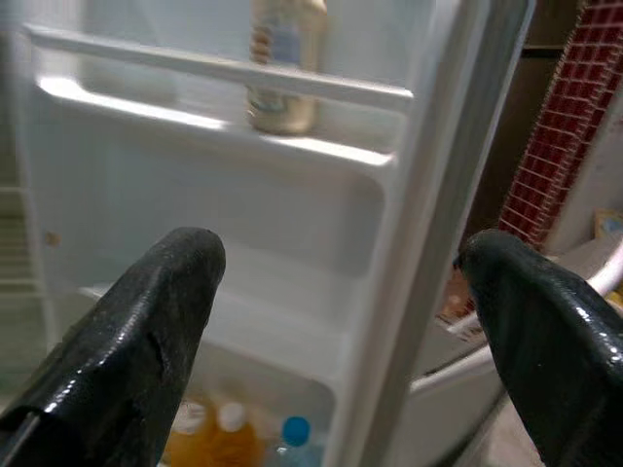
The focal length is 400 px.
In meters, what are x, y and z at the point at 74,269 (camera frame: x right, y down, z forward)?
(-0.243, 0.042, 0.403)

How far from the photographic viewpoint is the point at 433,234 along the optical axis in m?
0.256

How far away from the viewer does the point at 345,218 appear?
0.321 m

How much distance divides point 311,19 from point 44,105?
0.237 metres

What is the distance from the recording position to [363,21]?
0.276 m

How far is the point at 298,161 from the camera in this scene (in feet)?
1.003

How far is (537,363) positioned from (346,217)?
0.251 meters

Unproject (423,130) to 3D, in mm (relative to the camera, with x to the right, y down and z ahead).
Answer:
(66, -58, 231)

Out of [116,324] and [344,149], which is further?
[344,149]

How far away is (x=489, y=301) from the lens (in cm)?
8.9

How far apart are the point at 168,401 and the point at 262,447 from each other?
0.412 metres

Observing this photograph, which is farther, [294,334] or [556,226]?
[556,226]

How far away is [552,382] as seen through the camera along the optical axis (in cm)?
6.8

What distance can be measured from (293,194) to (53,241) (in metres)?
0.245

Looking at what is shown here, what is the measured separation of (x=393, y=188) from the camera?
263mm

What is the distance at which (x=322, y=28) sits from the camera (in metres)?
0.262

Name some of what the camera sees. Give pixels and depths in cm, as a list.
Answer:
- tall cream bottle (281, 64): 26.7 cm

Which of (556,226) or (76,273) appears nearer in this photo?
(76,273)
